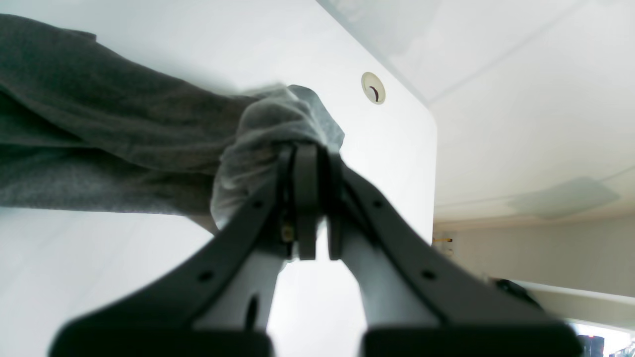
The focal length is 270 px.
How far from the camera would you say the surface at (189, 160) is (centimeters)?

The depth is 24.4 centimeters.

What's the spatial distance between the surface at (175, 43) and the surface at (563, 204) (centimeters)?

Around 130.9 centimeters.

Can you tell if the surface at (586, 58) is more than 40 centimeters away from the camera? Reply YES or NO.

YES.

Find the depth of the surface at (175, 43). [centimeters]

It's about 29.9 centimeters away.

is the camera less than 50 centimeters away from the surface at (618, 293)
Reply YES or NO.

NO.

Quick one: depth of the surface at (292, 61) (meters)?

Roughly 0.399 meters from the viewpoint.

